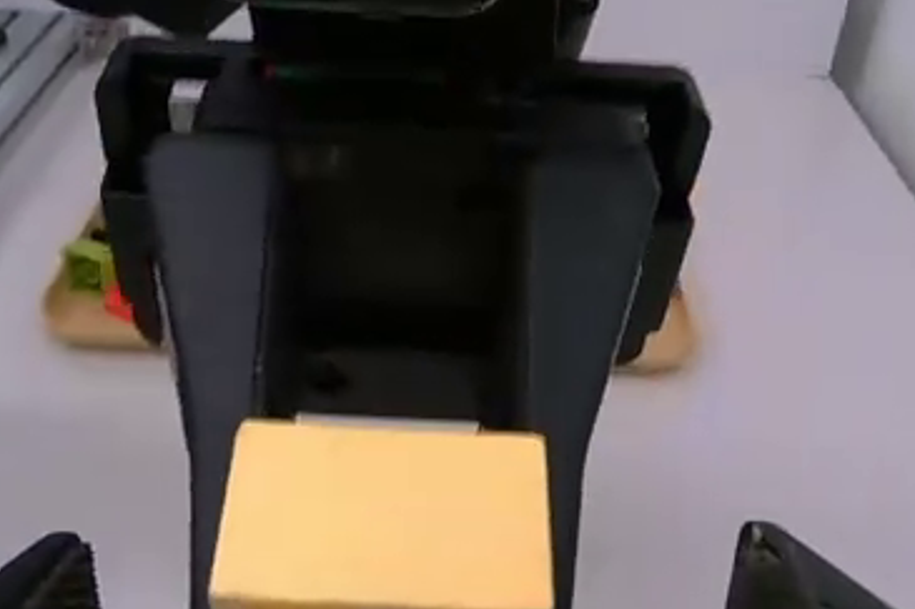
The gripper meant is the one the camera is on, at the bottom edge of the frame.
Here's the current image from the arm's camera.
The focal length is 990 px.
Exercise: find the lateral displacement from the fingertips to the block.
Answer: left 0.3 centimetres
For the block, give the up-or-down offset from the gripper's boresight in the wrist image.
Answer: up 0.4 centimetres
